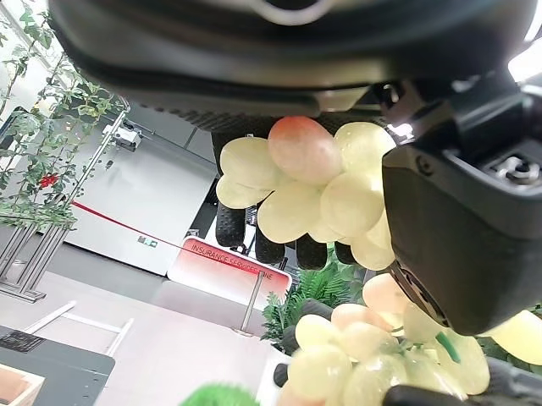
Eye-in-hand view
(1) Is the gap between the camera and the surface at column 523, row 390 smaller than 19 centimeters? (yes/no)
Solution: yes
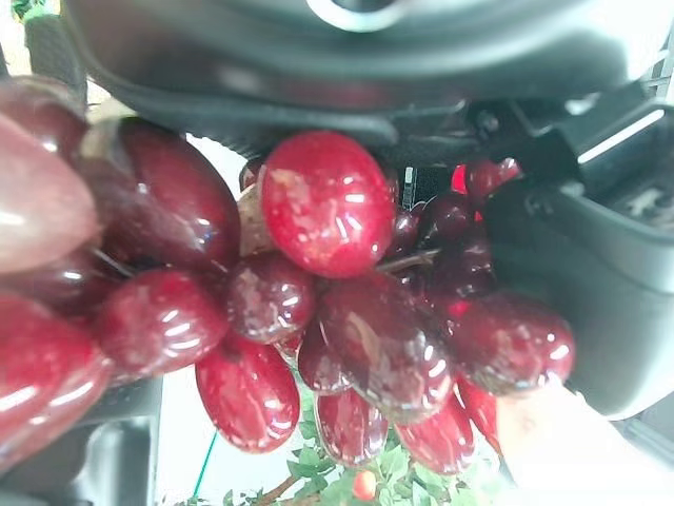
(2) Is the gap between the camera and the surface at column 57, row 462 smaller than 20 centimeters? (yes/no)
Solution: yes
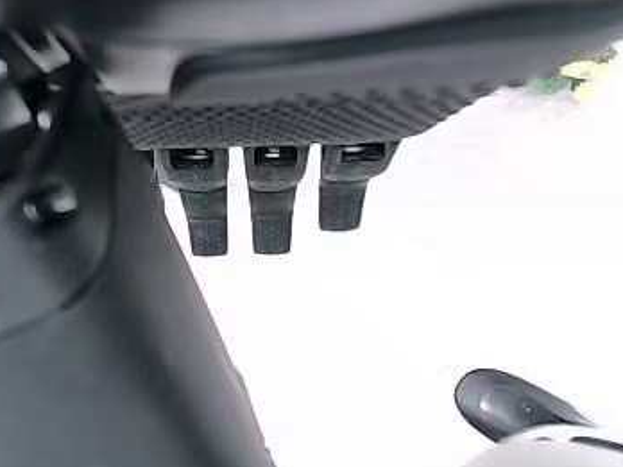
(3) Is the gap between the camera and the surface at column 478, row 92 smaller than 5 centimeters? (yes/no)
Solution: no
